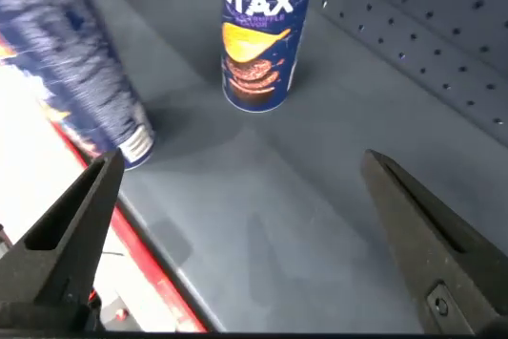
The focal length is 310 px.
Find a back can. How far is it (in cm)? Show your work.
Location: (258, 51)
Endpoints: (223, 55), (296, 55)
Size in the image = 296 − 223 = 73 px
Physical size ≈ 5.6 cm
Depth = focal length × physical size / size in the image = 310 × 5.6 / 73 = 23.8 cm
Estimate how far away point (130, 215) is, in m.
0.262
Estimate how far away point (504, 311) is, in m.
0.062
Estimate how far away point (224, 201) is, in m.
0.259
